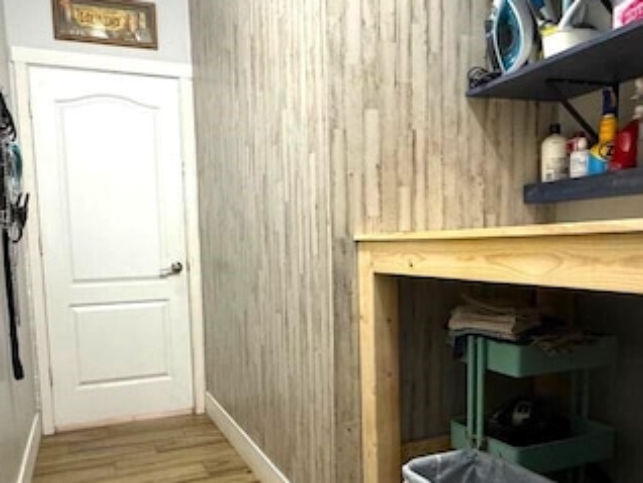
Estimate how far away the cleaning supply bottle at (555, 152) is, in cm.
169.7
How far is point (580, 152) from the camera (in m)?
1.62
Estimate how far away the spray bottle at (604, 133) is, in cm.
155.2
